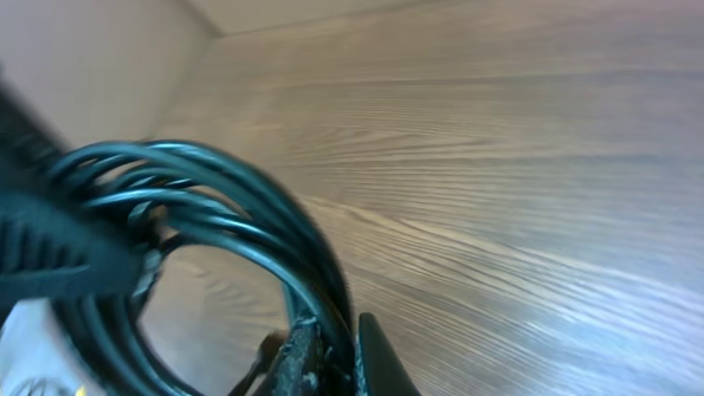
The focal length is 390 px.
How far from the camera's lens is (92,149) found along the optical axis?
112mm

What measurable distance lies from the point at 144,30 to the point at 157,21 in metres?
0.041

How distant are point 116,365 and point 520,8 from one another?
58.8 centimetres

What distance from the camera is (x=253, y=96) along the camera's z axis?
0.784m

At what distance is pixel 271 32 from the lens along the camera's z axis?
876 millimetres

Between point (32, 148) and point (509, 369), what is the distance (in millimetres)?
370

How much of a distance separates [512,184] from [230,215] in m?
0.371

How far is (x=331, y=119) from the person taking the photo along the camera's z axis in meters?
0.621

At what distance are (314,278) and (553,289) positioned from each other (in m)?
0.324

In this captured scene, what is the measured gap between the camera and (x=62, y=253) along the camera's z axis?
0.109 m

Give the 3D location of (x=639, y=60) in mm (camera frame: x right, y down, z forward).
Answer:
(304, -145, 400)

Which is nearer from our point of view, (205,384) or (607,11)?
(607,11)

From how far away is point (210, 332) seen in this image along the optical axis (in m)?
0.559

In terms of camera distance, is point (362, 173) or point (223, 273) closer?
point (362, 173)

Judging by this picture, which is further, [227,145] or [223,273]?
[227,145]

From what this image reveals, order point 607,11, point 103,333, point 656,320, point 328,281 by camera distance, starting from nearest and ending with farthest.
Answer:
point 328,281, point 103,333, point 656,320, point 607,11

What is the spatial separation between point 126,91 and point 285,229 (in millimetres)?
988

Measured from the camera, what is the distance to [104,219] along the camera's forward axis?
11.3 cm

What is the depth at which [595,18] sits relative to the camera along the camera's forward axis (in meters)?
0.449

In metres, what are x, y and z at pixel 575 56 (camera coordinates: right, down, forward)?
(0.260, -0.166, 0.442)

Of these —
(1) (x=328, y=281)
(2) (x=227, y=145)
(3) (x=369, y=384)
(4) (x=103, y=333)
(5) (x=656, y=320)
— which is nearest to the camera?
(3) (x=369, y=384)

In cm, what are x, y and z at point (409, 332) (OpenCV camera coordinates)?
(6.1, 14.1, 40.5)

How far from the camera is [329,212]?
53.6 cm
